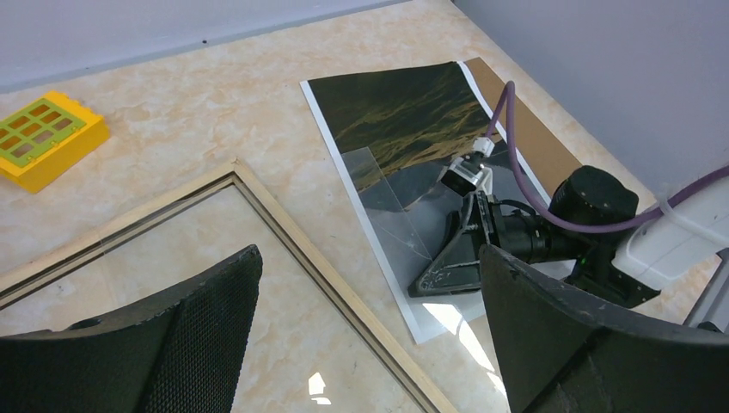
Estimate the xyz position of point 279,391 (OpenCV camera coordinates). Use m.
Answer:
(-0.085, 0.174, 0.346)

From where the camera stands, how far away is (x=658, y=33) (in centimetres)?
58.5

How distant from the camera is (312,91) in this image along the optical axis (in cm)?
54.1

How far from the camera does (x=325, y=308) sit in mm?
394

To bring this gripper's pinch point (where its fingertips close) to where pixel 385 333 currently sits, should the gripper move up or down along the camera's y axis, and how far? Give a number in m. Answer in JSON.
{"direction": "down", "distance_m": 0.110}

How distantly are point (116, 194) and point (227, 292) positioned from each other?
1.208 ft

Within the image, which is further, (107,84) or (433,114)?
(433,114)

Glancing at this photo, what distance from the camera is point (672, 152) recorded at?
63.8cm

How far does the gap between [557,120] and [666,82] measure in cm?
17.0

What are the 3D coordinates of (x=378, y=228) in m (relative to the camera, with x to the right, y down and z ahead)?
(0.010, 0.027, 0.458)

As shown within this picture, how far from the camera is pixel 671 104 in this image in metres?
0.61

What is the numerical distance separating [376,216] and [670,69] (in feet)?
1.79

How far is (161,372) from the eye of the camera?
7.7cm

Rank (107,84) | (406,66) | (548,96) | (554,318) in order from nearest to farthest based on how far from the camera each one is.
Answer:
(554,318) < (107,84) < (406,66) < (548,96)

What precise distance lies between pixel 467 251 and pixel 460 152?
8.15 inches

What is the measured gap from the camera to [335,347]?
0.38m

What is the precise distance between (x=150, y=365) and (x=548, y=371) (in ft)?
0.29

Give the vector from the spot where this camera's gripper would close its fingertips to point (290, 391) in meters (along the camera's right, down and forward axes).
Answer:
(-0.075, 0.156, 0.199)

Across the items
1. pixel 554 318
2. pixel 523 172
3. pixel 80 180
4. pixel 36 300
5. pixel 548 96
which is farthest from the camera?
pixel 548 96

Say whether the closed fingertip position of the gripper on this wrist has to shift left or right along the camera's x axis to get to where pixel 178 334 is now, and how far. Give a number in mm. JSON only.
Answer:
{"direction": "left", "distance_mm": 44}

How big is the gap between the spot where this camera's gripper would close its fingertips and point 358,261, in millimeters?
286

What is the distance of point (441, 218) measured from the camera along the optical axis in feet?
1.60

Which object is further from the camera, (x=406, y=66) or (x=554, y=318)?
(x=406, y=66)

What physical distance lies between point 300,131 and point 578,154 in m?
0.47

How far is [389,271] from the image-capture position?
1.423ft

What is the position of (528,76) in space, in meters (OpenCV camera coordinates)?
(0.302, -0.248, 0.706)

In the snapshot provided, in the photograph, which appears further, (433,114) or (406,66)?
(406,66)
